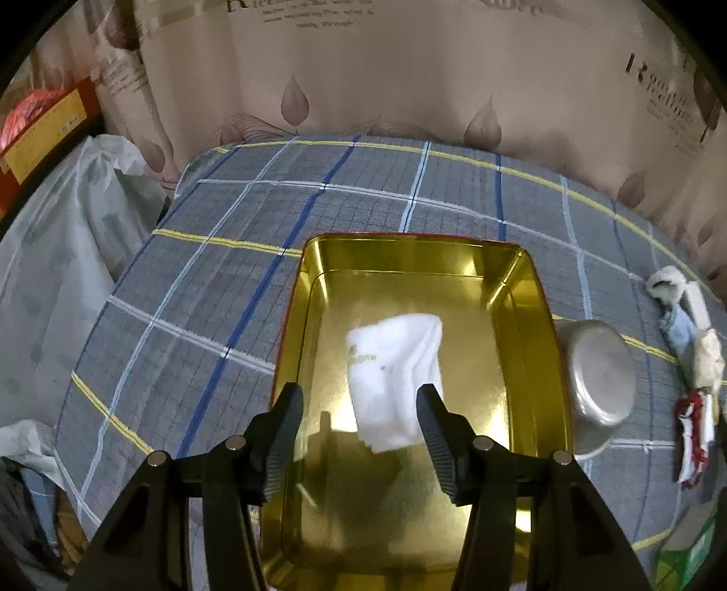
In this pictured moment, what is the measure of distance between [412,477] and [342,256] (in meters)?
0.17

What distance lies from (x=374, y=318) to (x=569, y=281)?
0.694 ft

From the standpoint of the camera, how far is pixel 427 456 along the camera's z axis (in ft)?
0.55

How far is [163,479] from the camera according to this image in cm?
5.3

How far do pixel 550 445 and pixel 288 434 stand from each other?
16.1 centimetres

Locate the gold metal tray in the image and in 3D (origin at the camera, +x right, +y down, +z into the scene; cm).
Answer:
[527,318], at (12.9, 0.4, 18.5)

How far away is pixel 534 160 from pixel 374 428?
408 millimetres

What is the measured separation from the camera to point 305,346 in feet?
0.66

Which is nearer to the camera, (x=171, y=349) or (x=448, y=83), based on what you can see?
(x=171, y=349)

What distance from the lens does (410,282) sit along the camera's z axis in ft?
0.76

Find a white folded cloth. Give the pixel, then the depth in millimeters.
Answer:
[394,377], 158 millimeters

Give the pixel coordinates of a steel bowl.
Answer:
(599, 382)

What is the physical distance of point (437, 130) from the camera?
1.048 ft

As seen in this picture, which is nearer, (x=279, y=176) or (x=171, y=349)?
(x=171, y=349)

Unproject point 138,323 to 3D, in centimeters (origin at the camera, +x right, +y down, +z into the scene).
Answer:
(-23.0, 1.0, 22.4)

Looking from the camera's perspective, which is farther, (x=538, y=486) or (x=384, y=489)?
(x=384, y=489)

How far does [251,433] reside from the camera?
3.16 inches

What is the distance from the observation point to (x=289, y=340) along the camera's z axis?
16.6cm

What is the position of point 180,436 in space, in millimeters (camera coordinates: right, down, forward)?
(-140, 96, 171)

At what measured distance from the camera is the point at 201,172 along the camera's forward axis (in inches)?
14.75
